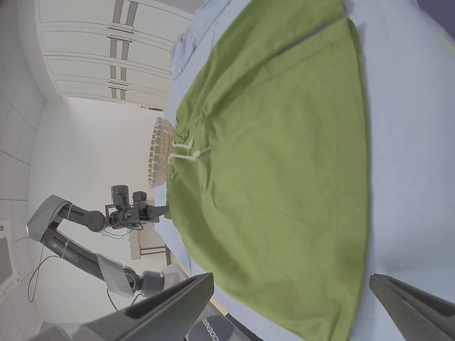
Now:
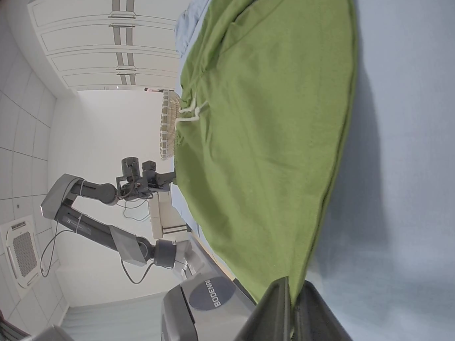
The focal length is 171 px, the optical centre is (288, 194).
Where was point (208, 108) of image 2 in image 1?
[209, 154]
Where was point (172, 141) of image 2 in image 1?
[163, 172]
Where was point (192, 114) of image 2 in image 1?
[188, 152]
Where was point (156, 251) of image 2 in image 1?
[144, 283]
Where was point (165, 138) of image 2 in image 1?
[156, 168]
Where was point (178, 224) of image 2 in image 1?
[156, 245]
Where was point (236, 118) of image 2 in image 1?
[244, 182]
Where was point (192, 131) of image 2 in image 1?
[188, 170]
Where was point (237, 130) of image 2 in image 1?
[245, 193]
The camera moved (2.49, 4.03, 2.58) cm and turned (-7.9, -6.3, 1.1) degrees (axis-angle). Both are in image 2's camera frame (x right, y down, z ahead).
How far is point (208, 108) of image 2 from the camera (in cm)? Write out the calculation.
Match in image 1: (209, 154)
Lens distortion: too large to triangulate
Depth by eye ≈ 23.3 cm
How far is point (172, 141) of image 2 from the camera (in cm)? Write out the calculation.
Match in image 1: (163, 172)
Lens distortion: too large to triangulate
Depth by eye ≈ 49.1 cm
